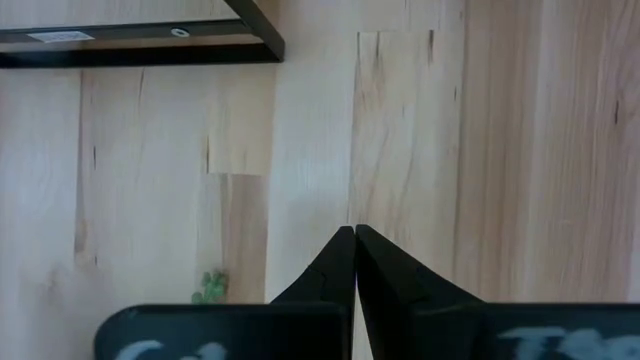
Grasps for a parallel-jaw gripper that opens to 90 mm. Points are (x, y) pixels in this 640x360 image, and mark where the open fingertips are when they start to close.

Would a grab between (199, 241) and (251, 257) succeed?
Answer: No

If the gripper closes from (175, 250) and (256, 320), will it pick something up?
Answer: Yes

